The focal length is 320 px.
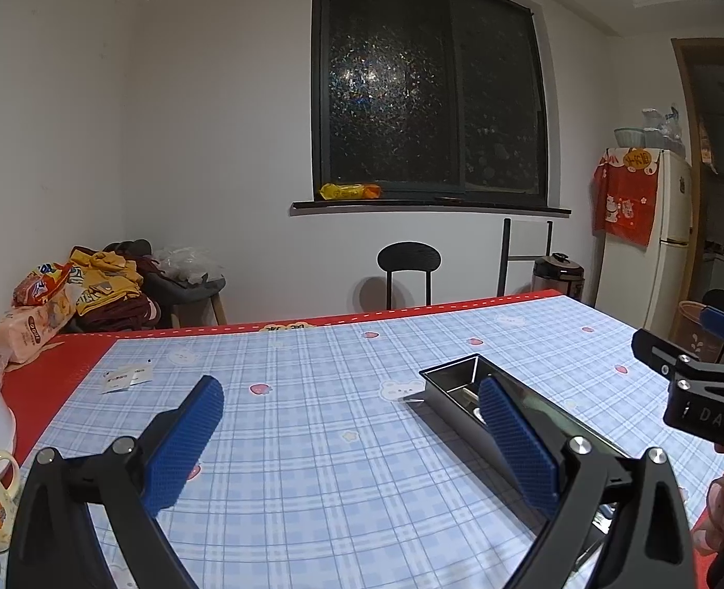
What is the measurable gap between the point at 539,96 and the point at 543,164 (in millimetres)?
444

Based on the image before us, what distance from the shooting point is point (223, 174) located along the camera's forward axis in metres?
1.137

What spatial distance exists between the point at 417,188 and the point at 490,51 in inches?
39.42

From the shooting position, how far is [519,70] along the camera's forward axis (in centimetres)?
139.5

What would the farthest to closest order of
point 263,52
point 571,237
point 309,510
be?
point 571,237
point 263,52
point 309,510

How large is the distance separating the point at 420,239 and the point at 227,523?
1.362m

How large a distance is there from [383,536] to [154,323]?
82.4 centimetres

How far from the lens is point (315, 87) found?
1.163 metres

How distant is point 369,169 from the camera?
1388 mm

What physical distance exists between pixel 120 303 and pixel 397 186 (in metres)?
1.230

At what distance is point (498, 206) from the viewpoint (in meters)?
1.485

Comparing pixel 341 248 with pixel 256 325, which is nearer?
pixel 256 325

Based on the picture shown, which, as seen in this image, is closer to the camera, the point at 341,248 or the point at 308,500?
the point at 308,500

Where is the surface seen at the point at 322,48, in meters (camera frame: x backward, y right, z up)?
(-1.134, -0.172, 1.121)

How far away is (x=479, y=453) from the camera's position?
0.285 m

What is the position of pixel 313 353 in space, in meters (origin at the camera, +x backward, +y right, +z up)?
(-0.499, -0.076, -0.094)

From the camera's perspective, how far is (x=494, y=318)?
62.0 cm

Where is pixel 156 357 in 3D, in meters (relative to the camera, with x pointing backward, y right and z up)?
(-0.456, -0.349, -0.110)

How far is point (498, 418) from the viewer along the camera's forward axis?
8.8 centimetres

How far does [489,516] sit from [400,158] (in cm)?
146.6

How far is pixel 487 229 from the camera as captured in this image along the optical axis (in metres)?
1.509

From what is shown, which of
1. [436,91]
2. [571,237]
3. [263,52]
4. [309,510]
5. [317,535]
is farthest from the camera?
[571,237]

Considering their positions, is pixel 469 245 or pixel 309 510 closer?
pixel 309 510
